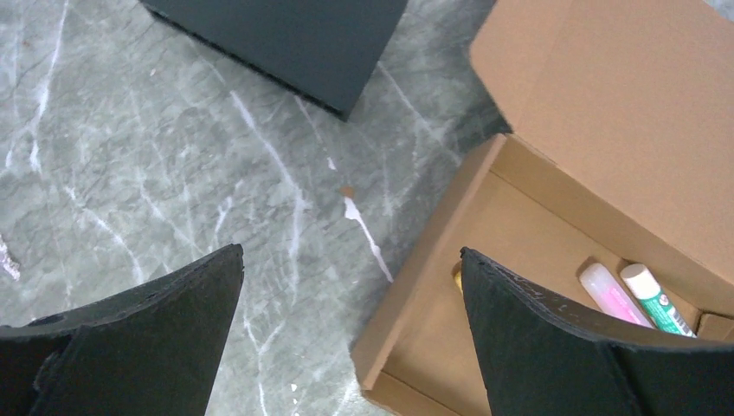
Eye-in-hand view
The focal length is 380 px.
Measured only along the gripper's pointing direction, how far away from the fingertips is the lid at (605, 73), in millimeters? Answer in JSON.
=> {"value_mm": 169}
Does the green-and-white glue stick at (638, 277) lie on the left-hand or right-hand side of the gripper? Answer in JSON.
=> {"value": "right"}
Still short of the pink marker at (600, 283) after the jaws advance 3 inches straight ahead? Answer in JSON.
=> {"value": false}
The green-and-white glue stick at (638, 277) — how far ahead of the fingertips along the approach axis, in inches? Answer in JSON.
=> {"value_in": 2.5}
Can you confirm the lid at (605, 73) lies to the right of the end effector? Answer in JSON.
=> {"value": true}
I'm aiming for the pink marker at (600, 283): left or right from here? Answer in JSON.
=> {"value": "right"}
